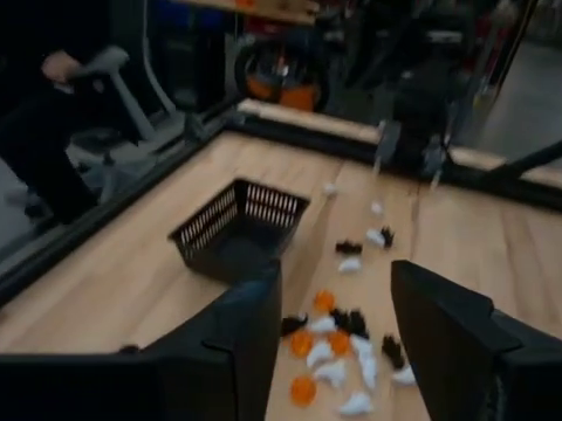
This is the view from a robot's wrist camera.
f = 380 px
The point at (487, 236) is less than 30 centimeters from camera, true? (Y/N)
N
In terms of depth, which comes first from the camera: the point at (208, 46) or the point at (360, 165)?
It looks like the point at (360, 165) is nearer.
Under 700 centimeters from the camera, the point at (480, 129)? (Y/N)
Y
